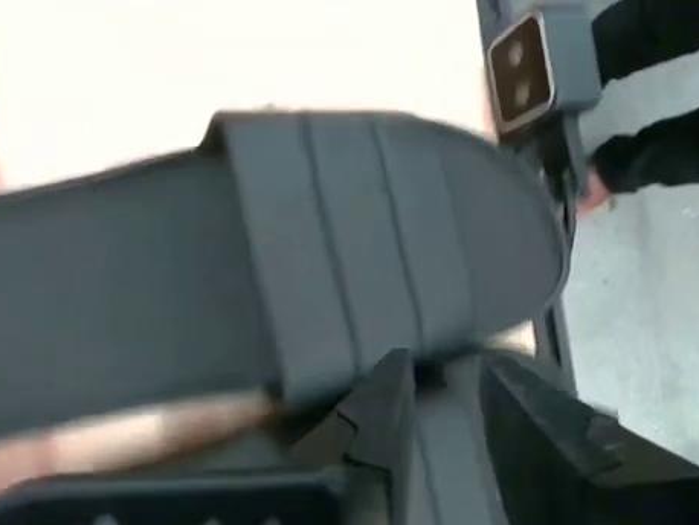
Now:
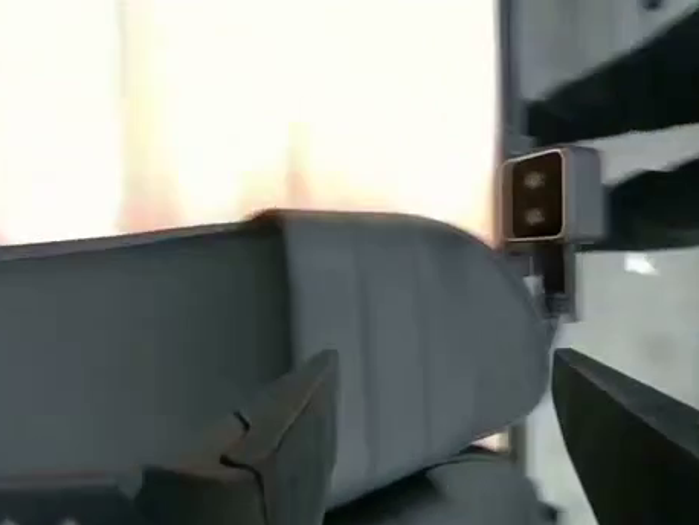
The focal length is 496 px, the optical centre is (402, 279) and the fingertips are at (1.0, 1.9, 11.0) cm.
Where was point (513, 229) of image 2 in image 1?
[501, 112]
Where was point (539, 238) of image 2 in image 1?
[532, 116]
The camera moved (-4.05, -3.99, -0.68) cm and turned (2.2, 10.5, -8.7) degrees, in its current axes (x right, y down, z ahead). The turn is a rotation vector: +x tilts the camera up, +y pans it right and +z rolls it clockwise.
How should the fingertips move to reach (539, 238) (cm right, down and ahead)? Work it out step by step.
Same point in image 1: (532, 116)
Lens distortion: small
Corrected for the turn = (532, 116) rotated by (-2.2, -10.5, 8.7) degrees = (458, 156)
Shift in y = 156 − 238 = -82 px
Pixels from centre = 156 − 279 = -123 px
Depth = (focal length × move down − pixels from centre × move ahead) / shift = (496 × (-3.99) − (-123) × (-0.68)) / (-82) = (-1979.04 − 83.64) / (-82) = -2062.68 / (-82) = 25.2 cm
Right of the camera = (x − centre x) × depth / focal length = (539 − 402) × 25.2 / 496 = 7.0 cm
Down from the camera = (y − centre y) × depth / focal length = (238 − 279) × 25.2 / 496 = -2.1 cm
From the fingertips = (right, down, depth) − fingertips = (7.0, -2.1, 25.2) − (1.0, 1.9, 11.0) = (6.0, -4.0, 14.2) cm
Between the fingers? no
